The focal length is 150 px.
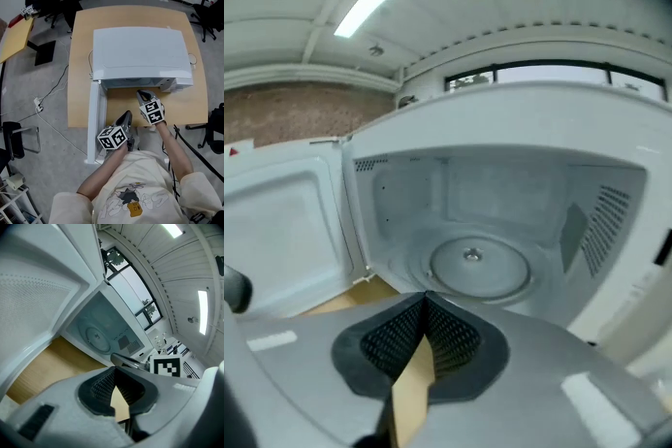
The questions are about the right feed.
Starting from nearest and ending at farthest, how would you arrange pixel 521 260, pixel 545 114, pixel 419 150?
1. pixel 545 114
2. pixel 419 150
3. pixel 521 260

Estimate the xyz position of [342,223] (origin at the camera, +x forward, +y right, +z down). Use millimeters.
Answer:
(187, -159, 0)

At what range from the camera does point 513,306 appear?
17.3cm

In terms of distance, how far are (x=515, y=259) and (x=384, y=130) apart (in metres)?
0.283

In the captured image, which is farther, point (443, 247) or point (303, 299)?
point (443, 247)

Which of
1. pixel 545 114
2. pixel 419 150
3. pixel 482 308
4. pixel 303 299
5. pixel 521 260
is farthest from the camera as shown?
pixel 521 260

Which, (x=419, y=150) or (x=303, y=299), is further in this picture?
(x=303, y=299)

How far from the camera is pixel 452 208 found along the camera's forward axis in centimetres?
42.5

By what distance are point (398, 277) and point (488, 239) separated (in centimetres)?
20.4

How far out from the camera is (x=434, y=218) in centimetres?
39.8

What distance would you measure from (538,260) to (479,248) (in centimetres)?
11.4

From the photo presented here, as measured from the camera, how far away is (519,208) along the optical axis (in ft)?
1.059

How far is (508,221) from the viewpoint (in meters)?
0.348

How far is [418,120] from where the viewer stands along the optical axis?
0.095m

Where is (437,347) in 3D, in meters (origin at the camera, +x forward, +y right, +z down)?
(0.087, -0.005, 0.089)

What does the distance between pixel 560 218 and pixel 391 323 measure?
33.6 centimetres

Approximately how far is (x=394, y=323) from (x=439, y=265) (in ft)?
0.612

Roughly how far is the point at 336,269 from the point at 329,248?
0.040 metres

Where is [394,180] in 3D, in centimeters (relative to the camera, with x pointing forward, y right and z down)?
(27.1, -10.3, -8.6)

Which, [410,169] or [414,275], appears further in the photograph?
[410,169]

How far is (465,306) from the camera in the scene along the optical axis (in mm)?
84

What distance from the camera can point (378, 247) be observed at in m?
0.248

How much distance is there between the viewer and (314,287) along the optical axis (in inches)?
6.58
